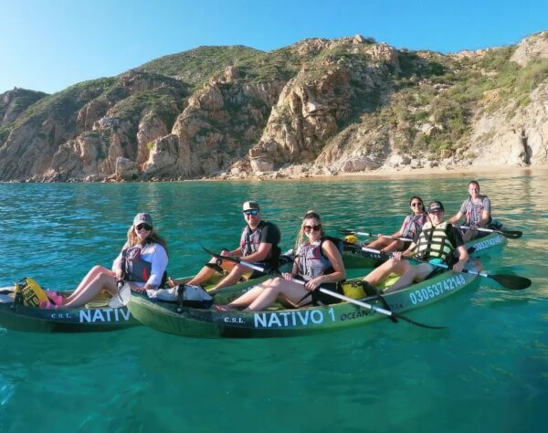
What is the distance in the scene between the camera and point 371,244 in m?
10.2

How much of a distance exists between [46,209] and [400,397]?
25.7 metres

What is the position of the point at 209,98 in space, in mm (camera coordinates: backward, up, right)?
(-63188, 18717, -10190)

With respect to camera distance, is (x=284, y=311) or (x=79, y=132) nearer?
(x=284, y=311)

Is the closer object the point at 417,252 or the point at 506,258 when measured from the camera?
the point at 417,252

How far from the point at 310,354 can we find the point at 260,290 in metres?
1.15

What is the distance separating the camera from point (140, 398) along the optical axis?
4375 mm

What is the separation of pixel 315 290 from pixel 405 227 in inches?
198

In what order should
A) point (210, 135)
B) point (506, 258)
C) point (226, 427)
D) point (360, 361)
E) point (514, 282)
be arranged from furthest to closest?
1. point (210, 135)
2. point (506, 258)
3. point (514, 282)
4. point (360, 361)
5. point (226, 427)

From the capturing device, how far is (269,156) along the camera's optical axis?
5353 centimetres

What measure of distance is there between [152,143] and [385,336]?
60480 mm

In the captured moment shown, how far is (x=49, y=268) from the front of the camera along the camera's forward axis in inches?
401

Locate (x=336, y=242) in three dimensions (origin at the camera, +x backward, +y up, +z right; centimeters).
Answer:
(-632, -41, 99)

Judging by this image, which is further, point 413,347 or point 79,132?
point 79,132

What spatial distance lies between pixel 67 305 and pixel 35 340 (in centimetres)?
65

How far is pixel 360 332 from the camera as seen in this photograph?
586 cm

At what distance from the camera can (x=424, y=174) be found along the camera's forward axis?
37.8 meters

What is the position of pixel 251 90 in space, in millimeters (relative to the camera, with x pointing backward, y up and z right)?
(-64188, 20188, -3597)

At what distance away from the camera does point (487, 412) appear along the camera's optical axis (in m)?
3.95

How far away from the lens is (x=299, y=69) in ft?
218

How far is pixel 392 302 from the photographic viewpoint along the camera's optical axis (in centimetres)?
625

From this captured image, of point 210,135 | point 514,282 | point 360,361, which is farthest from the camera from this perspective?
point 210,135

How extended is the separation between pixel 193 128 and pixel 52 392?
59.1 meters
